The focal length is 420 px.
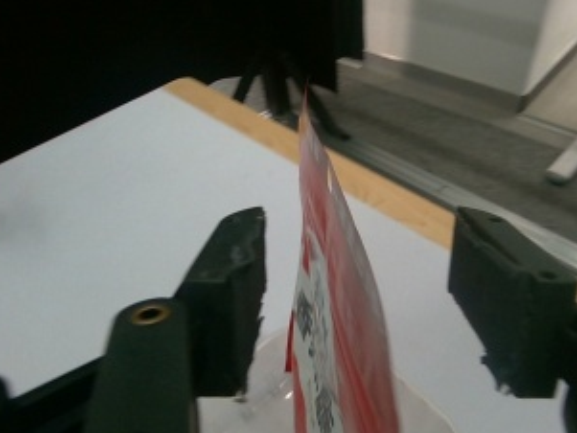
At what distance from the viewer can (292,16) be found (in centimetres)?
144.5

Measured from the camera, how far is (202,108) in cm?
66.3

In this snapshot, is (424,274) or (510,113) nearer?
(424,274)

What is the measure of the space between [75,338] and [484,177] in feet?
4.289

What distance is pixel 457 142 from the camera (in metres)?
1.493

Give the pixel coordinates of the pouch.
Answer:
(340,303)

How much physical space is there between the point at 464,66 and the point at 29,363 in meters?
1.712

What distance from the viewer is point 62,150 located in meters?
0.594

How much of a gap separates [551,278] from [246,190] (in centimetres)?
43.0

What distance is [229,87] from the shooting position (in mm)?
1720

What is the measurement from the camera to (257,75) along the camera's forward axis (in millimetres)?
1661

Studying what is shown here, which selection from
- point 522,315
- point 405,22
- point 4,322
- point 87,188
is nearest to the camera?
point 522,315

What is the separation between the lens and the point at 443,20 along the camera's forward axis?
156.1 centimetres

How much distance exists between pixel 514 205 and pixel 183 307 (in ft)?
4.534

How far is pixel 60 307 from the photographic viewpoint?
40.8cm

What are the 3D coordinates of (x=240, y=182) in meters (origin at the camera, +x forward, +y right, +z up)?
(0.496, -0.055, 0.040)

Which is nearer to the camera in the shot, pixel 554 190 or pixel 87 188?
pixel 87 188

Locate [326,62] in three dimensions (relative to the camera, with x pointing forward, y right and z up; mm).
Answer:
(1475, 139, 550)
